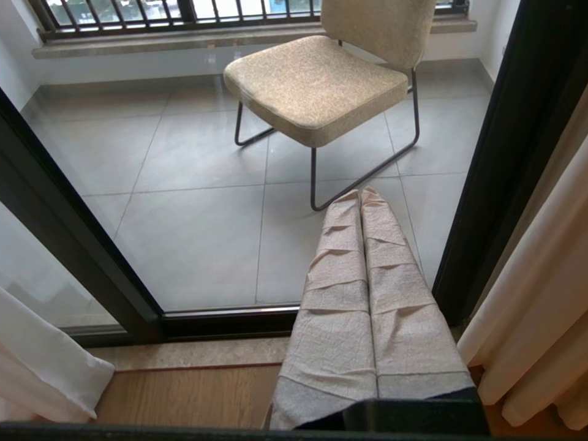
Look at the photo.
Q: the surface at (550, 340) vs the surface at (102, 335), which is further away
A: surface at (102, 335)
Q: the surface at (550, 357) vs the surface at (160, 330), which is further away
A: surface at (160, 330)
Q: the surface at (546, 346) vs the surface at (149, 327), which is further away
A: surface at (149, 327)
